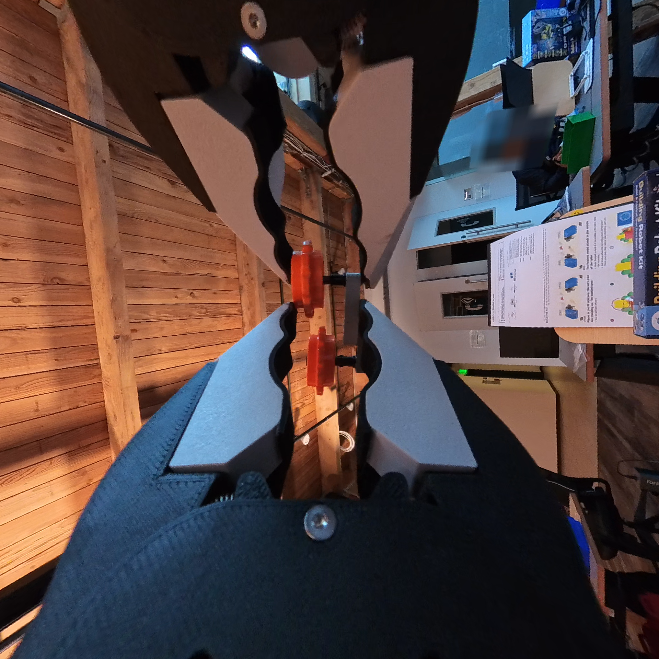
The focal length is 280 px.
Query: how far is it the green block @ x=577, y=142 to the table @ x=577, y=337
Roughly is fine.
Result: 167 cm.
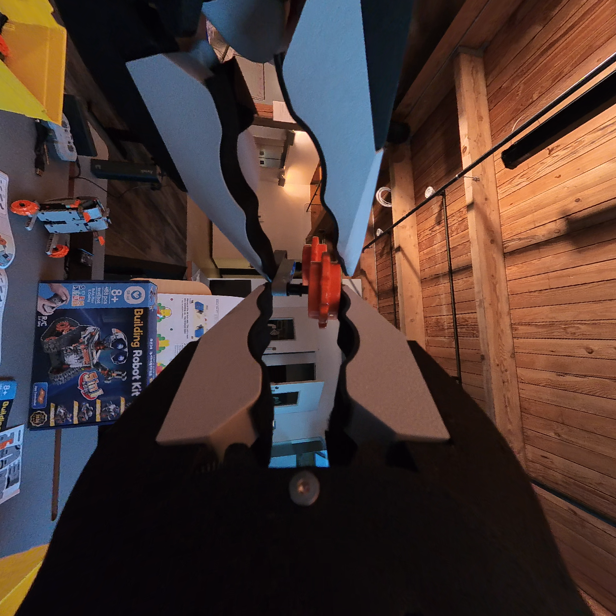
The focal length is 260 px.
Query: how far is it the partly built robot model @ x=70, y=216 to the beam @ x=283, y=273
Roughly is fine.
Result: 71 cm.
